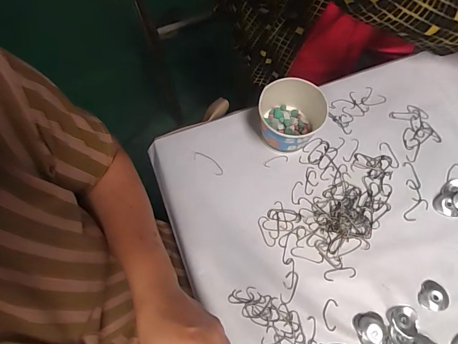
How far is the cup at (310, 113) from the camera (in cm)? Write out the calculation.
Opposite edges: (292, 77), (292, 152)
Physical size ≈ 11.1 cm
Size in pixels = 152 - 77 = 75 px
Focal length ≈ 320 px
Depth = focal length · physical size / size in pixels = 320 · 11.1 / 75 = 47.4 cm
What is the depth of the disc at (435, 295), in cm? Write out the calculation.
Opposite edges: (417, 296), (448, 297)
Physical size ≈ 4.1 cm
Size in pixels = √((448 - 417)² + (297 - 296)²) = 31 px
Depth = focal length · physical size / size in pixels = 320 · 4.1 / 31 = 42.3 cm
